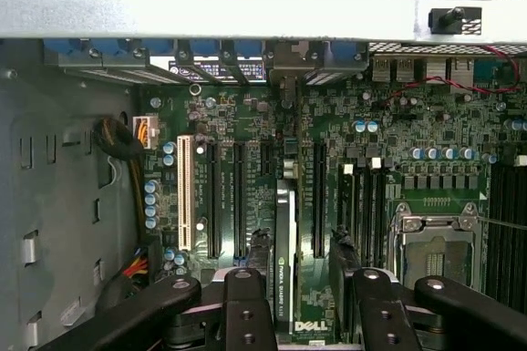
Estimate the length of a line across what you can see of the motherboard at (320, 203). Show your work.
Physical size: about 27.6 cm
Edge pixels: (147, 227), (494, 181)
Size in the image = sqrt((494 - 147)^2 + (227 - 181)^2) = 350 px
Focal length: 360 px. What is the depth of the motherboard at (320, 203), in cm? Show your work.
Distance from the camera = focal length * physical size / size in the image = 360 * 27.6 / 350 = 28.4 cm
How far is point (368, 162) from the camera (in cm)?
27.5
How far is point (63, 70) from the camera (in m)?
0.18
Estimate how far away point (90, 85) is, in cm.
20.9
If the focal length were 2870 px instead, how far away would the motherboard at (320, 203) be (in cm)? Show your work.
Distance from the camera = focal length * physical size / size in the image = 2870 * 27.6 / 350 = 226.3 cm
